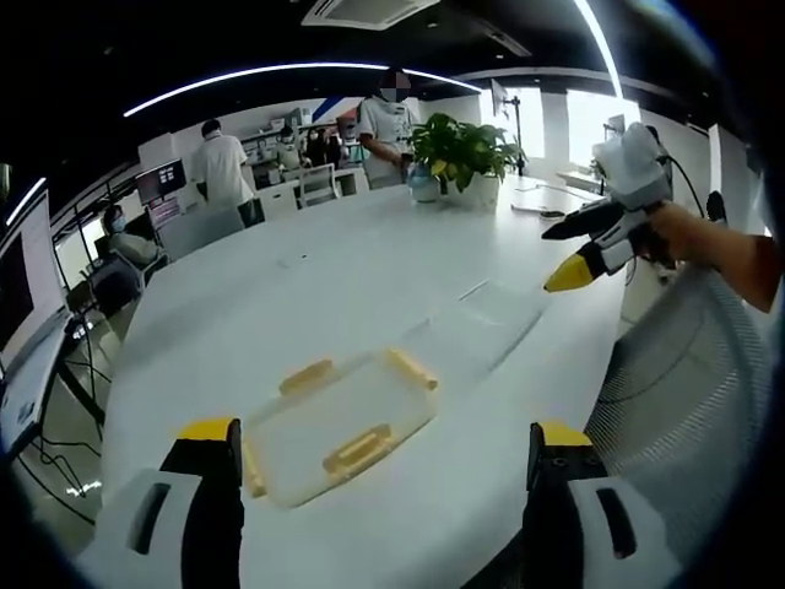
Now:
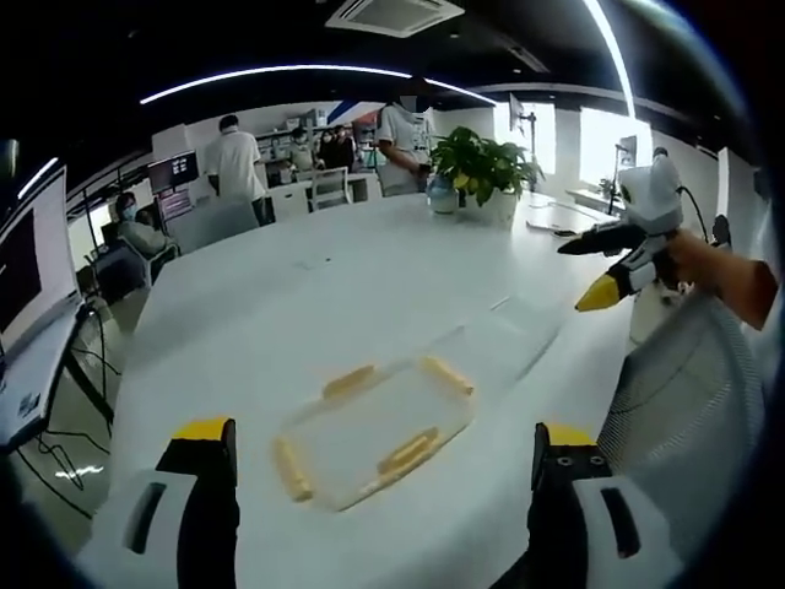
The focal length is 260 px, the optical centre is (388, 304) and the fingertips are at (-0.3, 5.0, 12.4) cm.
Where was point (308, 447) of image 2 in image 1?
[264, 444]
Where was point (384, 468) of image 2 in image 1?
[330, 465]
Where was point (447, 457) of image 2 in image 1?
[406, 454]
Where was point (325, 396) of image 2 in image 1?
[283, 393]
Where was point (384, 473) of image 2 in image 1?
[333, 470]
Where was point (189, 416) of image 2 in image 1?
[188, 417]
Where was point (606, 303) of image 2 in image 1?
[579, 283]
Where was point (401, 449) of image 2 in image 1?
[348, 447]
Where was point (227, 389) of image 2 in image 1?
[210, 389]
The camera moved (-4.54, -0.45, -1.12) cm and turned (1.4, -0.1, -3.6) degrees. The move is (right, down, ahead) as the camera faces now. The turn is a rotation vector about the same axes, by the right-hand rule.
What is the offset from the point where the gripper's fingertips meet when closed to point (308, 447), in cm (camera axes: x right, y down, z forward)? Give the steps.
Same point in image 1: (264, 444)
Lens distortion: too large to triangulate
Depth by eye: about 20.7 cm
Right of the camera: about -7.4 cm
Down from the camera: about 13.3 cm
From the fingertips = (right, down, depth) - fingertips = (-7.4, 13.3, 20.7) - (-0.3, 5.0, 12.4) = (-7.1, 8.3, 8.3) cm
Would the fingertips close on that exact spot? no
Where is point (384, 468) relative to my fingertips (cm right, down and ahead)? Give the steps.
Same point in image 1: (330, 465)
Lens distortion: too large to triangulate
Depth by eye: about 17.2 cm
Right of the camera: about -0.3 cm
Down from the camera: about 12.7 cm
From the fingertips = (right, down, depth) - fingertips = (-0.3, 12.7, 17.2) - (-0.3, 5.0, 12.4) = (0.0, 7.7, 4.8) cm
Would the fingertips close on that exact spot? no
